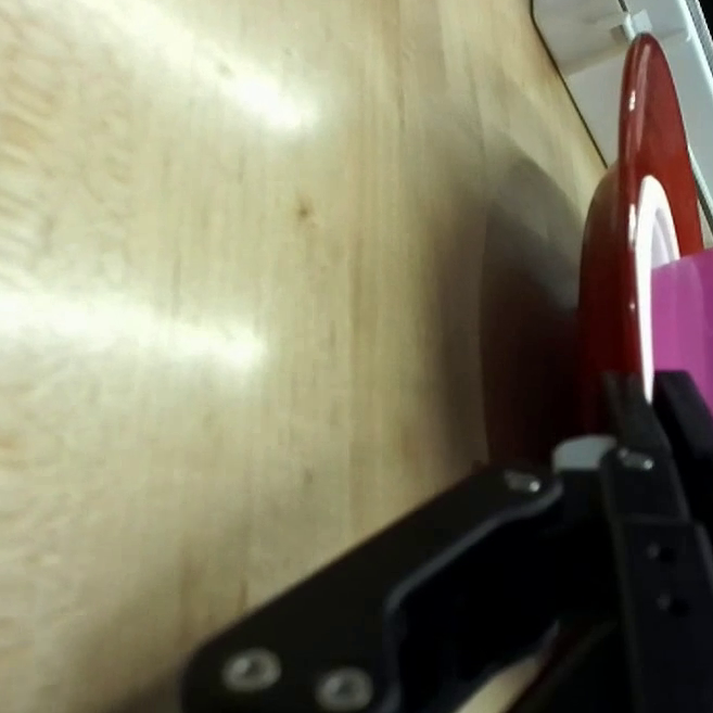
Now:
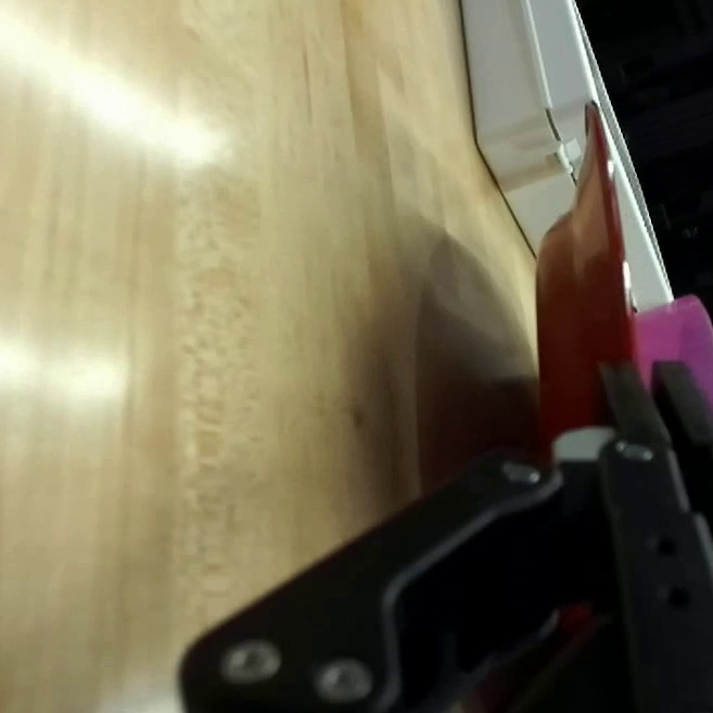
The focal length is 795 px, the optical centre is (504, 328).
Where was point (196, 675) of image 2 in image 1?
on the gripper
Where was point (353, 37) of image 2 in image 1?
out of view
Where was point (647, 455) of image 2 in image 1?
on the gripper
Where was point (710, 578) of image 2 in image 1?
on the gripper
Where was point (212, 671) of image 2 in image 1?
on the gripper
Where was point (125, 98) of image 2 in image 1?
out of view
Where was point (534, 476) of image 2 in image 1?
on the gripper
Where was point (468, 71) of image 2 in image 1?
out of view
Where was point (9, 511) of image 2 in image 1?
out of view
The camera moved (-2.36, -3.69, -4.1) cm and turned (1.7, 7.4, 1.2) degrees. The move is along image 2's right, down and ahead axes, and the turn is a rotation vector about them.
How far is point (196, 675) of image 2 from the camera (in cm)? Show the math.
Match in image 1: it moves with the camera, so can't triangulate
Estimated depth ≈ 7.8 cm
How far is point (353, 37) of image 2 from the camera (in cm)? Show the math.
Match in image 1: out of view, so can't triangulate
Estimated depth ≈ 26.6 cm
